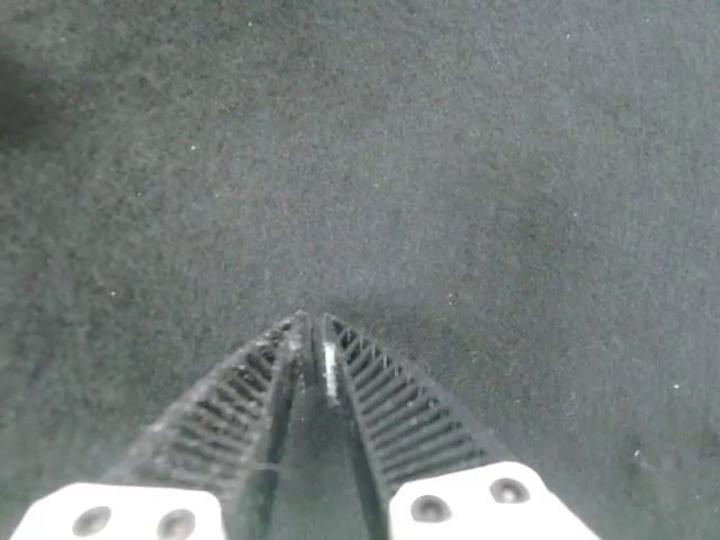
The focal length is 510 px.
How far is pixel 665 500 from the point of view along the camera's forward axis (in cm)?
19.7

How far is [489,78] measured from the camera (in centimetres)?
18.9

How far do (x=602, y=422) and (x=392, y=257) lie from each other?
0.103 metres

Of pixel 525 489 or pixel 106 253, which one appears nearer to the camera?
pixel 525 489

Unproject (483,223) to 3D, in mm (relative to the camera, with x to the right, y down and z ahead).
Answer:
(46, -14, 181)

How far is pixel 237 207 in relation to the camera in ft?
0.490

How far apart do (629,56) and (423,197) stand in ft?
0.406

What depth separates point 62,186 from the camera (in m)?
0.133

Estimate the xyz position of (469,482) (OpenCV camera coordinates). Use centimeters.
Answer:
(1.8, 3.4, 7.9)

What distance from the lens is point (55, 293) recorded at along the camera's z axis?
5.11 inches

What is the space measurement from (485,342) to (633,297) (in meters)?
0.073

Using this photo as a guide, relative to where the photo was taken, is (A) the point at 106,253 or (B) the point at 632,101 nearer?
(A) the point at 106,253

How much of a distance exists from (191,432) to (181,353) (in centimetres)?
5.3

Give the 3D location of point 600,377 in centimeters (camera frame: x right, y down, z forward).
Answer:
(9.2, 4.3, 19.2)

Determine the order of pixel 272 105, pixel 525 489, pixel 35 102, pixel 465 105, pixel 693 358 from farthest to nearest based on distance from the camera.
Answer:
pixel 693 358 > pixel 465 105 > pixel 272 105 > pixel 35 102 > pixel 525 489

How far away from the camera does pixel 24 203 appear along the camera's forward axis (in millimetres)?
130

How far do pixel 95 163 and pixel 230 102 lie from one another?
0.136 ft

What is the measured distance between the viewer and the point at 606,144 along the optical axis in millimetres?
208

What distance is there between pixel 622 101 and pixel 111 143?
0.643 ft

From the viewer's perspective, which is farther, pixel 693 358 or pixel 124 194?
pixel 693 358

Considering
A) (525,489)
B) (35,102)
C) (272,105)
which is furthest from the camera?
(272,105)

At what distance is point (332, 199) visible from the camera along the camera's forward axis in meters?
0.161

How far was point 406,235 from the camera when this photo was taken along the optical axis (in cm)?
16.9
